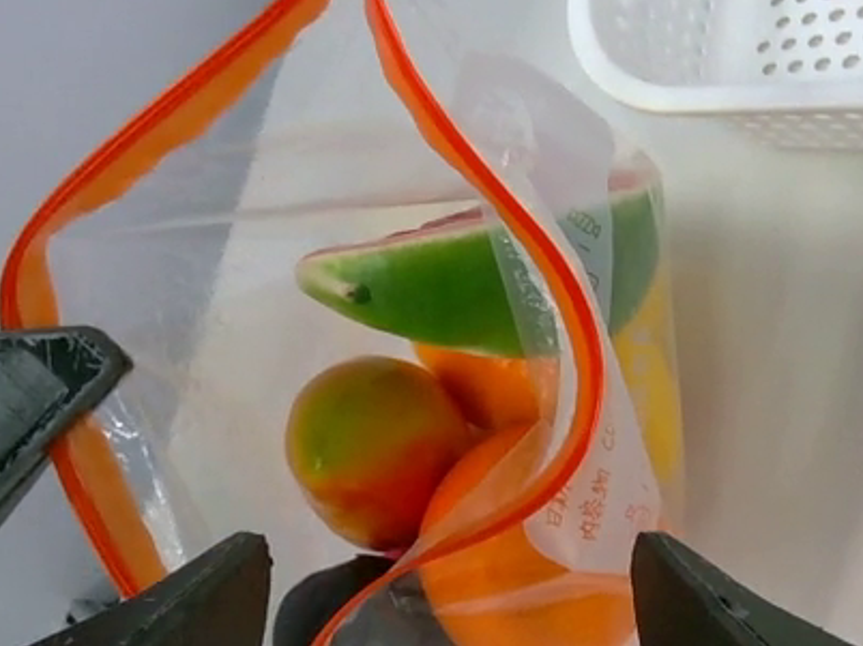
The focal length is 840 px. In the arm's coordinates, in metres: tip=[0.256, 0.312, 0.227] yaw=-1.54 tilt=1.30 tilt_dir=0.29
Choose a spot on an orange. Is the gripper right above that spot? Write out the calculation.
Orange: at (539, 621)
Where the gripper would land: (849, 635)
Gap right in the picture ≈ -0.032 m
Gap up in the picture ≈ -0.004 m
Picture right, in the arm's axes = (cos(yaw), sin(yaw)) = (cos(-1.54), sin(-1.54)) = (0.031, -1.000)
Picture up, in the arm's axes = (-sin(yaw), cos(yaw)) = (1.000, 0.031)
Move = gap right × picture right + gap up × picture up = -0.032 × (0.031, -1.000) + (-0.004) × (1.000, 0.031) = (-0.005, 0.032) m
Target = tip + move = (0.256, 0.312) + (-0.005, 0.032) = (0.251, 0.344) m
Length of the move = √((-0.005)² + 0.032²) = 0.032 m
Lined up (within 0.02 m)? 0.032 ≥ 0.02, so no
